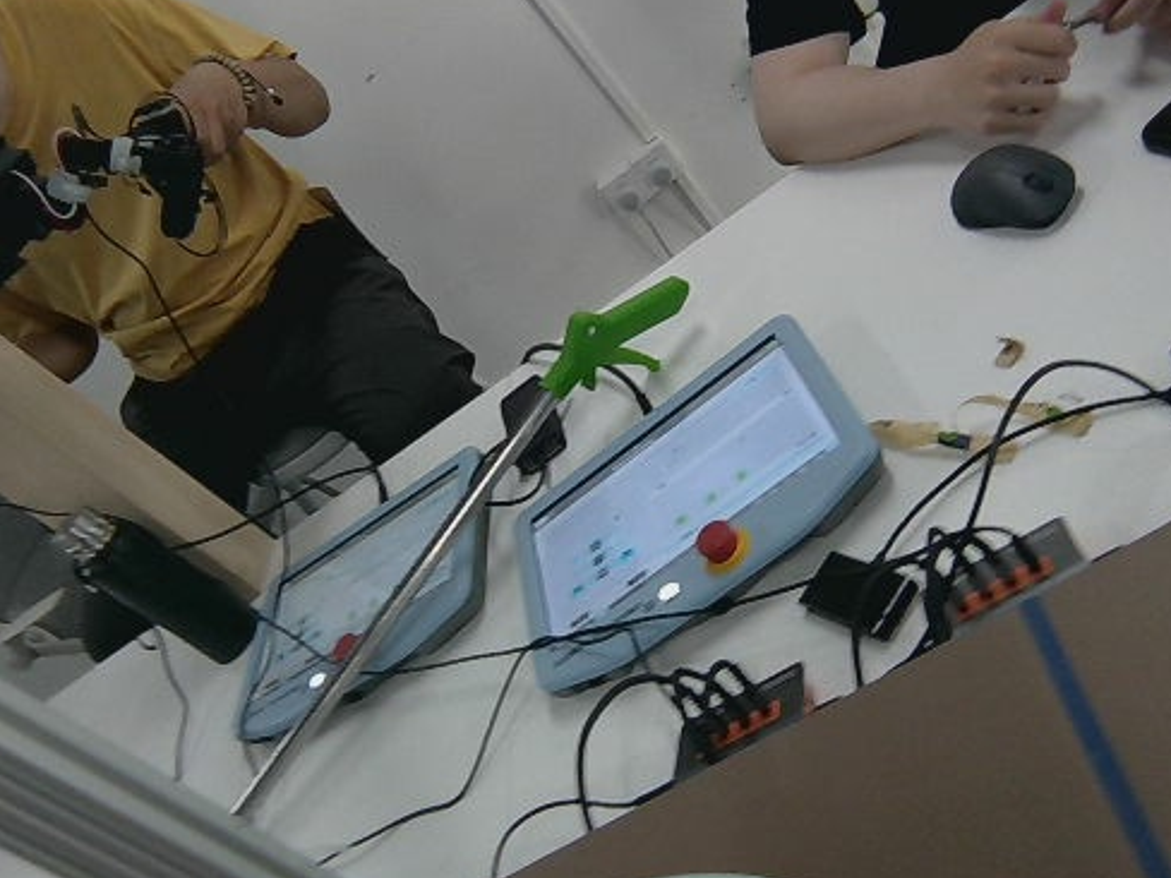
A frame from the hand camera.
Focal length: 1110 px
Input: Which direction, left or right, should a viewer glance to move from the tablet at x=759, y=454 over to the mouse at x=1013, y=188 in this picture?
(A) left (B) right
Output: B
Input: Suppose the mouse at x=1013, y=188 stays put and the tablet at x=759, y=454 gets nudged away from it. Seen from the camera, does the tablet at x=759, y=454 slide left or right?
(A) left (B) right
Output: A
